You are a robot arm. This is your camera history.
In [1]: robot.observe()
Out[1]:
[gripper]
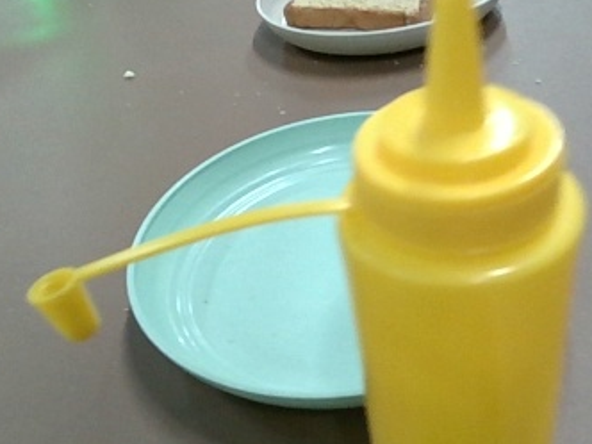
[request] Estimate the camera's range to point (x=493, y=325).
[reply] Approximately 120 millimeters
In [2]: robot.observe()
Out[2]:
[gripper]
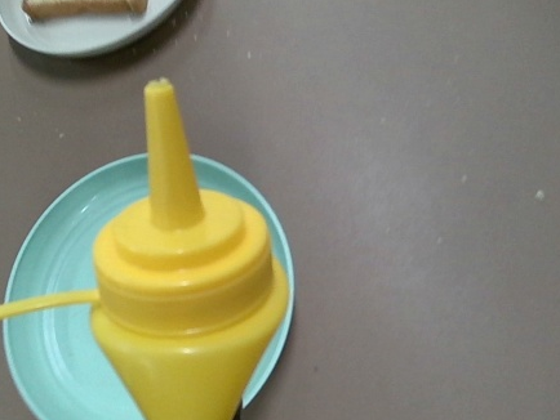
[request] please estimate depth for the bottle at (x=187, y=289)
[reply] Approximately 87 millimeters
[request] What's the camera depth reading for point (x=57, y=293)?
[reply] Approximately 340 millimeters
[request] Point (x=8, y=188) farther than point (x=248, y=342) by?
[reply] Approximately 299 millimeters
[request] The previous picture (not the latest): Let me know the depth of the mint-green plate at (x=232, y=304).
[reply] Approximately 312 millimeters
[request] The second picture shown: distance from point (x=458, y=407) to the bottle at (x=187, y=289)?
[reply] Approximately 251 millimeters
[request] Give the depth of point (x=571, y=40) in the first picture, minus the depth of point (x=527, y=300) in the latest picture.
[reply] 176 millimeters
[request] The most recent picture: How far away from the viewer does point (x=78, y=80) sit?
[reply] Approximately 421 millimeters
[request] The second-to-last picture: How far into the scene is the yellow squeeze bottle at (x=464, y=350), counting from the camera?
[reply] Approximately 125 millimeters
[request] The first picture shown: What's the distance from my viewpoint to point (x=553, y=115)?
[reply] Approximately 404 millimeters
